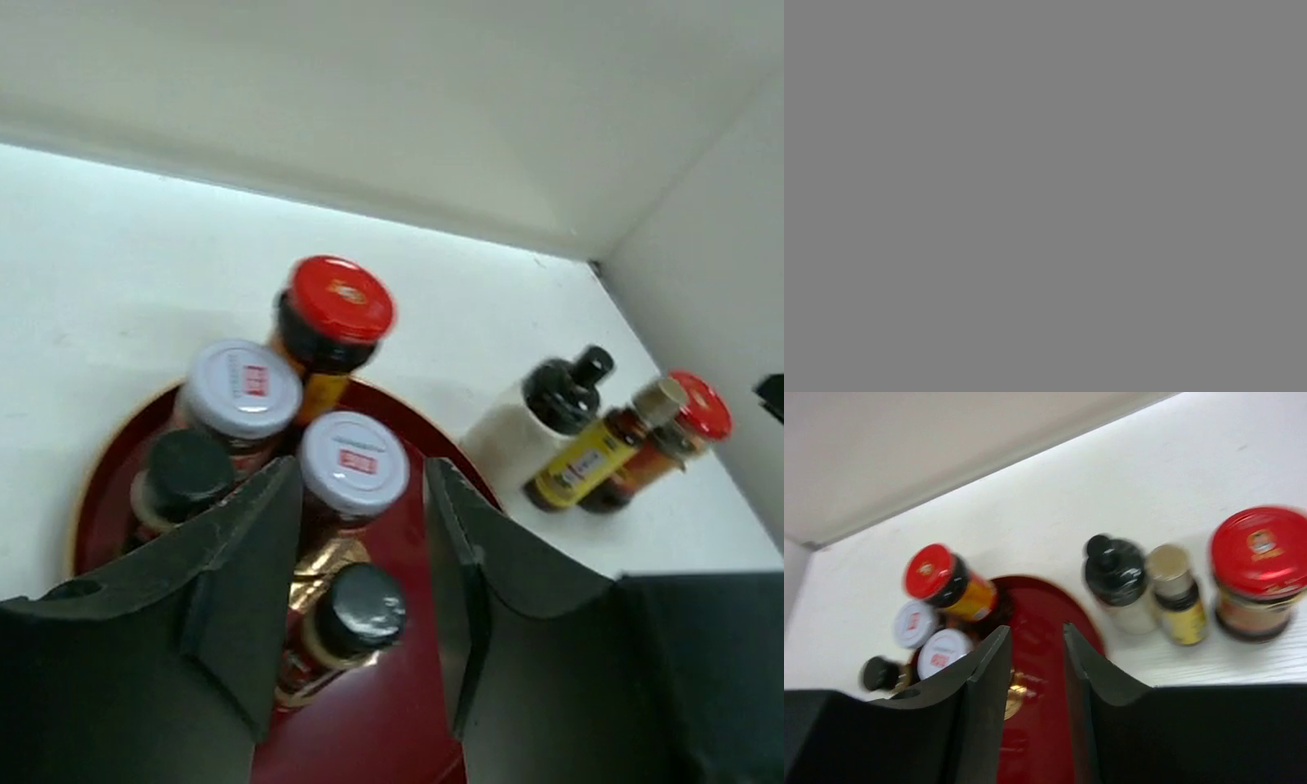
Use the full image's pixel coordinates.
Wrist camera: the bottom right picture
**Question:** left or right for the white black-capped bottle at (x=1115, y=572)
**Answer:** right

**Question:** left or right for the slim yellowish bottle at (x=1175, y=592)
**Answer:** right

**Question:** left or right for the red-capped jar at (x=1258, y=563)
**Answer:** right

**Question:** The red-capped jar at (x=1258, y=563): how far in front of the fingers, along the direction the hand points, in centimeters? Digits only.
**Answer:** 5.9

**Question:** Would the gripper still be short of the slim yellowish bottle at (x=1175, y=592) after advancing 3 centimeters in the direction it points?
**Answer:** yes

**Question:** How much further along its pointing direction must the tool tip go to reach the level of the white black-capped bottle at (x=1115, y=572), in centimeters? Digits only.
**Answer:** 10.1

